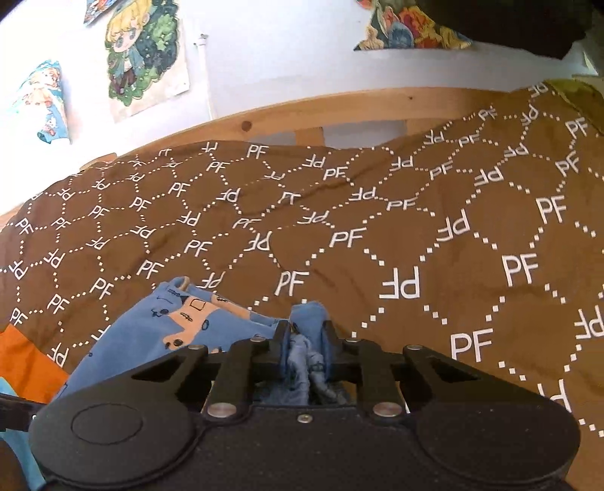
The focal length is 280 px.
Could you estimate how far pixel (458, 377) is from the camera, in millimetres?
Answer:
68 mm
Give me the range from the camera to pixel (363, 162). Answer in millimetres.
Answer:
366 mm
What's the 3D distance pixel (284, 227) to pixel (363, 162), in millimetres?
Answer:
152 mm
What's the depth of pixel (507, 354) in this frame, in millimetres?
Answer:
142 mm
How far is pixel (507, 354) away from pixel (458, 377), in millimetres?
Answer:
118 mm
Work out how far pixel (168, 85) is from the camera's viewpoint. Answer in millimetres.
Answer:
479 mm
